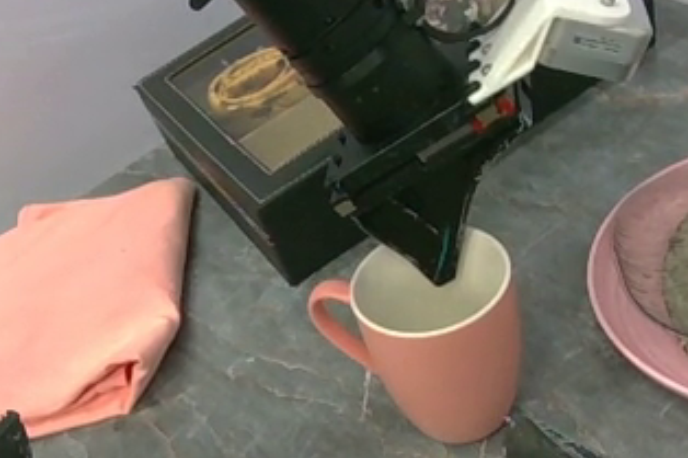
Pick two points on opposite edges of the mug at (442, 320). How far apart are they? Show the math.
Physical size ≈ 10.9 cm
Edge pixels: (372, 249), (516, 394)
Apparent size = √((516 - 372)² + (394 - 249)²) = 204 px
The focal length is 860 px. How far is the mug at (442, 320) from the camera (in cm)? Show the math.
Depth = focal length × physical size / apparent size = 860 × 10.9 / 204 = 46.0 cm
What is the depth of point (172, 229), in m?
0.686
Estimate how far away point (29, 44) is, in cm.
77.4
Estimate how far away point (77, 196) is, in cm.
87.5
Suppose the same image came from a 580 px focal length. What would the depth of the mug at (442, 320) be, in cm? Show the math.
Depth = focal length × physical size / apparent size = 580 × 10.9 / 204 = 31.0 cm
